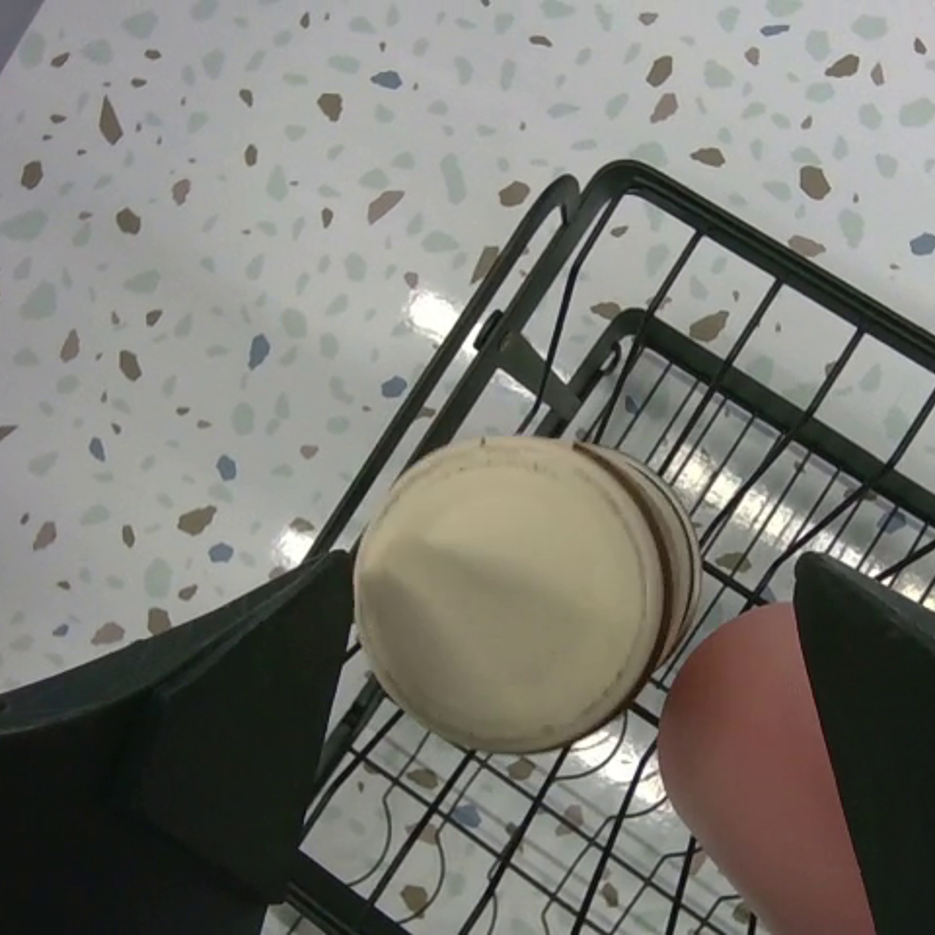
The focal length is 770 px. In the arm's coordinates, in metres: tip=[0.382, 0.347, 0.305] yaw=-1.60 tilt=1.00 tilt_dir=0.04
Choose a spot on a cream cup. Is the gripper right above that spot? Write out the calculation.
Cream cup: at (515, 595)
Where the gripper would land: (571, 571)
Error right in the picture ≈ -0.012 m
Error up in the picture ≈ -0.004 m
Picture right, in the arm's axes = (cos(yaw), sin(yaw)) = (cos(-1.60), sin(-1.60)) = (-0.029, -1.000)
Picture up, in the arm's axes = (-sin(yaw), cos(yaw)) = (1.000, -0.029)
Move = error right × picture right + error up × picture up = -0.012 × (-0.029, -1.000) + (-0.004) × (1.000, -0.029) = (-0.004, 0.012) m
Target = tip + move = (0.382, 0.347) + (-0.004, 0.012) = (0.378, 0.359) m
Length of the move = √((-0.004)² + 0.012²) = 0.013 m
Lined up (within 0.02 m)? 0.013 < 0.02, so yes
